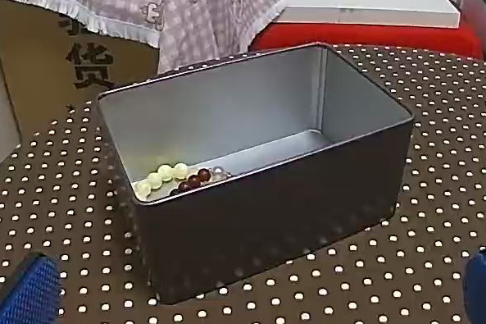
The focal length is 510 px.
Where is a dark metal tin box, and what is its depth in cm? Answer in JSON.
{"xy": [230, 232], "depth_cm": 22.1}
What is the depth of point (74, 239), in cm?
26.2
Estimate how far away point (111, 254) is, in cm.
25.5
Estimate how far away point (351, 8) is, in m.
1.359
